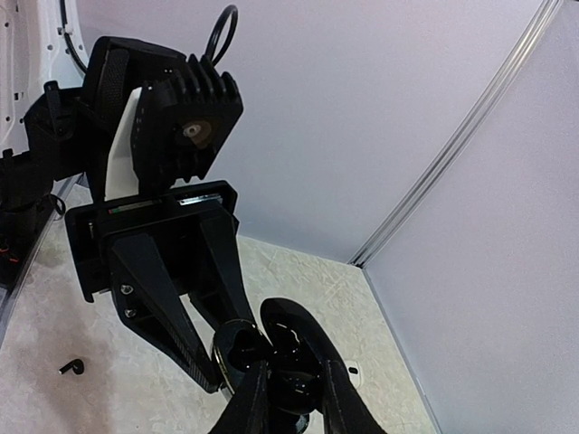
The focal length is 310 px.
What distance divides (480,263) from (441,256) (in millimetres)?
106

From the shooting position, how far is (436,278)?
63.3 centimetres

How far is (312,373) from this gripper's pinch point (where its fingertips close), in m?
0.008

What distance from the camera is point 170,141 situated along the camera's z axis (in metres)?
0.108

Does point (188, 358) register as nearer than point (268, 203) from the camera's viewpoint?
Yes

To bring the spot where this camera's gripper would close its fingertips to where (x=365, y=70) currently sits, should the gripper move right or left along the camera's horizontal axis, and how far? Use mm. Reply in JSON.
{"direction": "right", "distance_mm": 141}

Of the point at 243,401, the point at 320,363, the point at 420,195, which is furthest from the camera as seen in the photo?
the point at 420,195

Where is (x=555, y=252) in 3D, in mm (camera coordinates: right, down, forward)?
(480, 67, 415)

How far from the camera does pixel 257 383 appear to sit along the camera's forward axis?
77mm

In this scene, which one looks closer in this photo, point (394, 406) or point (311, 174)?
point (394, 406)

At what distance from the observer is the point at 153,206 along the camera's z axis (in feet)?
0.492

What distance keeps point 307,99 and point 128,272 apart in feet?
1.628

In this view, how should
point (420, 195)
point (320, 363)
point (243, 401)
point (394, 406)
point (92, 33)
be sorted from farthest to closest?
point (420, 195) → point (394, 406) → point (92, 33) → point (320, 363) → point (243, 401)

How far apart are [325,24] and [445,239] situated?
1.693ft

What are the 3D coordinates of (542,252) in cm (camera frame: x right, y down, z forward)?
(46.6, 6.8, 43.7)

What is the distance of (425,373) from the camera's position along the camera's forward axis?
1.860 feet

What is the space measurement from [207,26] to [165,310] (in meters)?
0.467

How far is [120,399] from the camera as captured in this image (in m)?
0.272

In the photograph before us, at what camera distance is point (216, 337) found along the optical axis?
113 millimetres

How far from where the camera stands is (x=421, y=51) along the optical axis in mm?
519

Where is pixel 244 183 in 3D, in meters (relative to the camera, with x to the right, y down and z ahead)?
(-0.094, -0.067, 0.626)

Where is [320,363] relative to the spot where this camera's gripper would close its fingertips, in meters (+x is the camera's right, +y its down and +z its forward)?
(0.009, 0.000, 0.008)

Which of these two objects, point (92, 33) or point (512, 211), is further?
point (512, 211)

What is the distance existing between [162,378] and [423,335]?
1.775ft

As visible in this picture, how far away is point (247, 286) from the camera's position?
0.538 metres

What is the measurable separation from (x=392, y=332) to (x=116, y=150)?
69.9cm

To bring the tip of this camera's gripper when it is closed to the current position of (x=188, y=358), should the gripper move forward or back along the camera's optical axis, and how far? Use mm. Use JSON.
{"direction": "forward", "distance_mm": 25}
